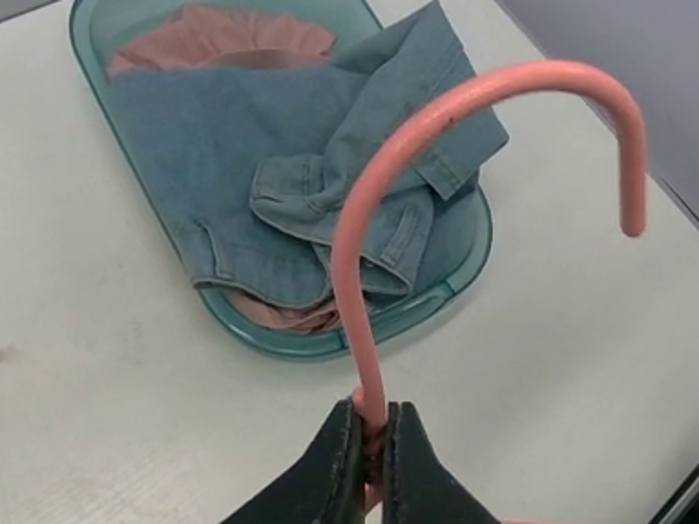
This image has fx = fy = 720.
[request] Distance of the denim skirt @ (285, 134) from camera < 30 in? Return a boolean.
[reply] true
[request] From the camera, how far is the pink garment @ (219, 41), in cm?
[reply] 64.7 cm from the camera.
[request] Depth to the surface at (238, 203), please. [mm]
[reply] Approximately 558 mm.
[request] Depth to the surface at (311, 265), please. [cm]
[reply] 55.8 cm.
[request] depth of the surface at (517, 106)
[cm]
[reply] The surface at (517, 106) sits about 77.5 cm away.
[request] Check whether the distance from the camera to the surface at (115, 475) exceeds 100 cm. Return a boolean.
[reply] false
